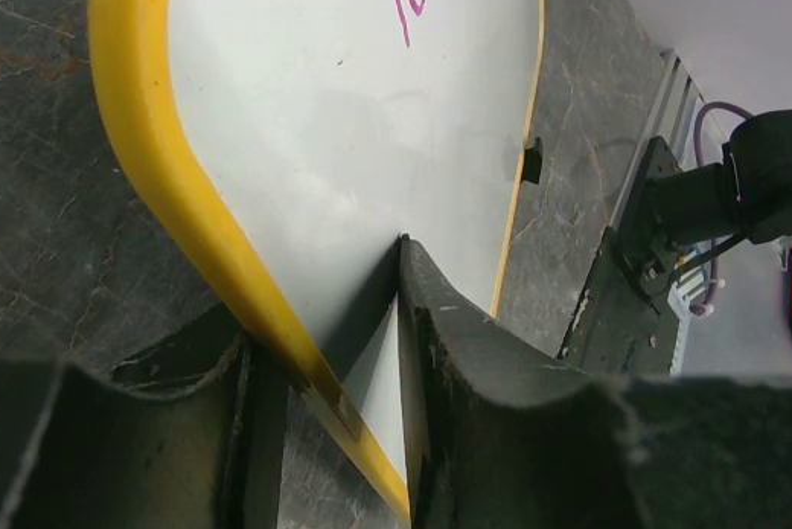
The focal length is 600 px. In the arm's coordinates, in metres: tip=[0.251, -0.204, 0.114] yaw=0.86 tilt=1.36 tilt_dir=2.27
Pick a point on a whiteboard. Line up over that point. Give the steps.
Whiteboard: pixel (354, 3)
Spot straight below the gripper: (342, 257)
Error right in the picture ≈ -0.034 m (measured parallel to the ground, though from here the point appears right of the landing spot)
Error up in the picture ≈ 0.029 m
Picture right, in the arm's axes = (cos(yaw), sin(yaw)) = (cos(0.86), sin(0.86)) = (0.652, 0.758)
Picture up, in the arm's axes = (-sin(yaw), cos(yaw)) = (-0.758, 0.652)
Move = error right · picture right + error up · picture up = -0.034 · (0.652, 0.758) + 0.029 · (-0.758, 0.652) = (-0.044, -0.007) m
New position = tip + move = (0.251, -0.204) + (-0.044, -0.007) = (0.207, -0.211) m
Length of the move = √((-0.044)² + (-0.007)²) = 0.045 m
Lined up before the move (within 0.02 m)? 0.045 ≥ 0.02, so no
